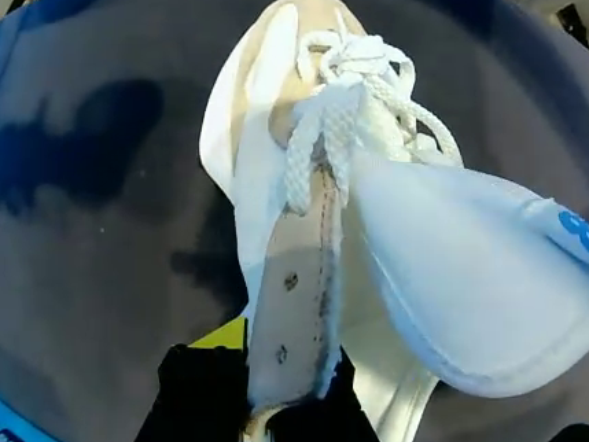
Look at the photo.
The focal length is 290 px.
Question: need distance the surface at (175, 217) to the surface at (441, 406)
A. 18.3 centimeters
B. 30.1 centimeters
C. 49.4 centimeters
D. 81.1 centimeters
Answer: B. 30.1 centimeters

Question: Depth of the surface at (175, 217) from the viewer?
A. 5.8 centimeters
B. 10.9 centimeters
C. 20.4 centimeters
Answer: C. 20.4 centimeters

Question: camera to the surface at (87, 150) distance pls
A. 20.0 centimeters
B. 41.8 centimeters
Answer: A. 20.0 centimeters

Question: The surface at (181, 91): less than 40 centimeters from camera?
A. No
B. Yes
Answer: B. Yes

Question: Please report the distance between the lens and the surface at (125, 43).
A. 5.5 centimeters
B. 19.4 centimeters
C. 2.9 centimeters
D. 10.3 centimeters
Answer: B. 19.4 centimeters

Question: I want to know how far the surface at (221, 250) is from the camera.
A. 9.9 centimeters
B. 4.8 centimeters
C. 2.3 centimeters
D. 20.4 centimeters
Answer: D. 20.4 centimeters

